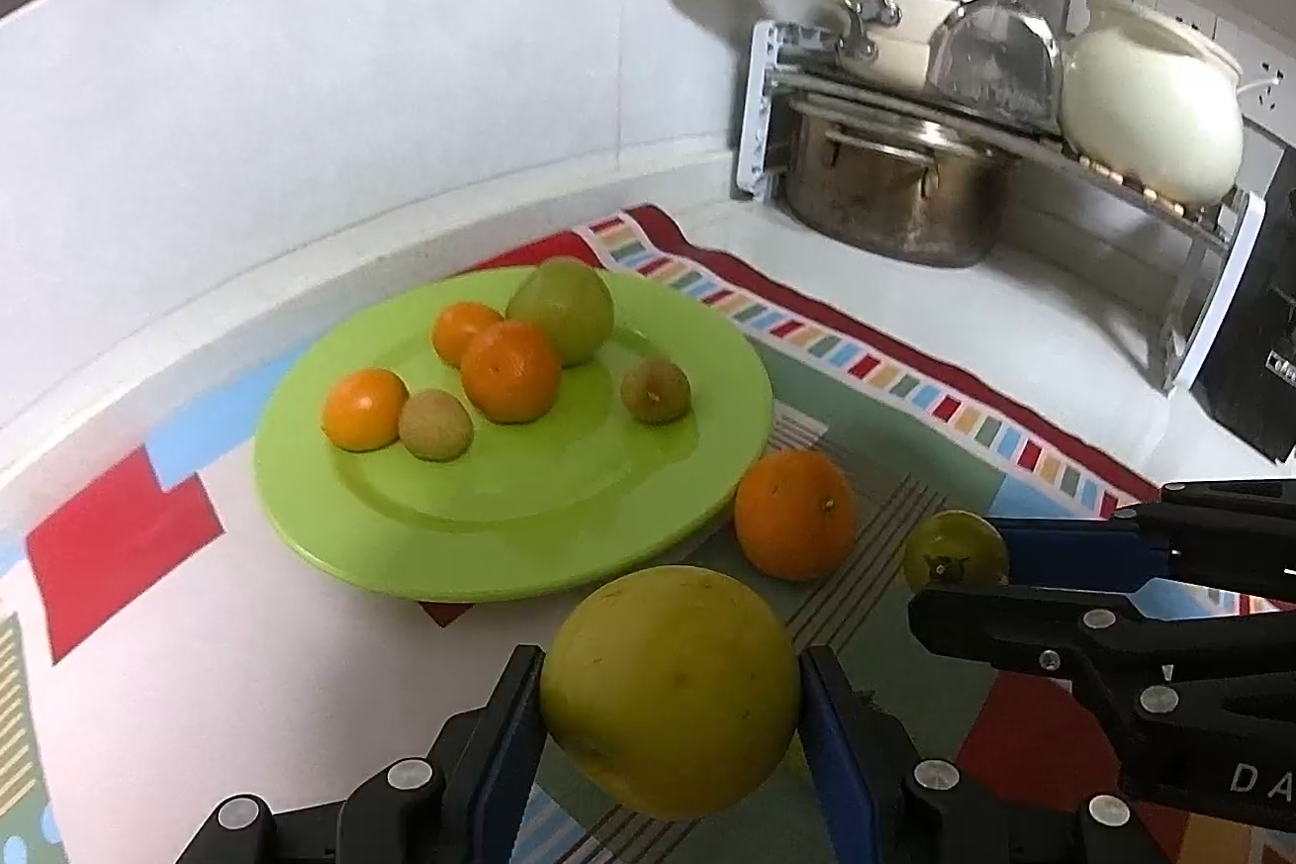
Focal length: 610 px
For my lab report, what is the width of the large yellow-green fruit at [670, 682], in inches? 1.8
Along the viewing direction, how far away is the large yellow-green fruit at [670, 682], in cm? 9.4
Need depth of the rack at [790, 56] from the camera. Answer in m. 0.398
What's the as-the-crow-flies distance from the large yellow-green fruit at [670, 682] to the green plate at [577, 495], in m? 0.134
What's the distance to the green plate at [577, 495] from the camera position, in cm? 22.0
